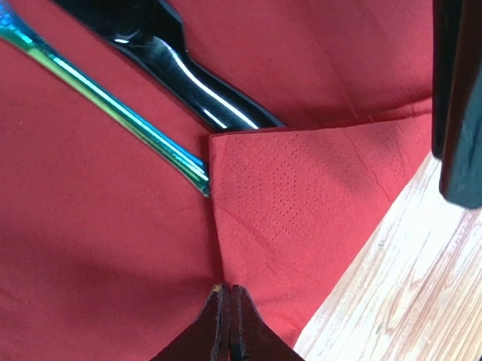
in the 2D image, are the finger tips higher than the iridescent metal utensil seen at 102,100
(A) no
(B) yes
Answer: (A)
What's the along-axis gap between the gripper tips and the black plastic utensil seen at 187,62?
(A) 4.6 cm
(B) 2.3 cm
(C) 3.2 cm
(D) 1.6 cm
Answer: (A)
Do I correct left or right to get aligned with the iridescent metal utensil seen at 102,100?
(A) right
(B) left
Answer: (B)
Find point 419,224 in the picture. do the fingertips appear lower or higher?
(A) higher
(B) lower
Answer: (B)
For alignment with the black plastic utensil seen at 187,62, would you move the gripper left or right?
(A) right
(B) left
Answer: (B)
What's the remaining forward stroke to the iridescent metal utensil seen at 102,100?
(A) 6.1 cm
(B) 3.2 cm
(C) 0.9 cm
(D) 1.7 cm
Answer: (B)
